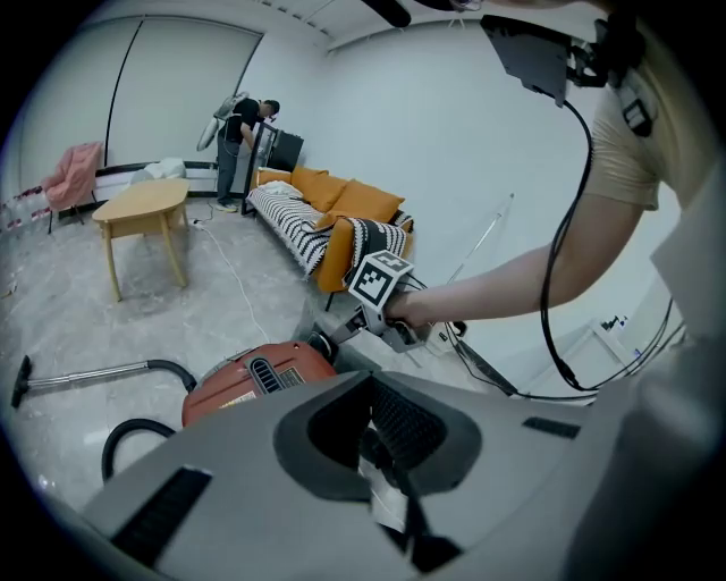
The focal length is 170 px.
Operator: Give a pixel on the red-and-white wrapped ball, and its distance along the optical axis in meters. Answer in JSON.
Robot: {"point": null, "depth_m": null}
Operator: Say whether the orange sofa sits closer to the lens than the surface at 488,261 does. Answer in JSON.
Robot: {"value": true}
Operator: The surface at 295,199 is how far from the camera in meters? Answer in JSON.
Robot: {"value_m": 1.451}
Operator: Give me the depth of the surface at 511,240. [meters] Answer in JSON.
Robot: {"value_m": 0.845}
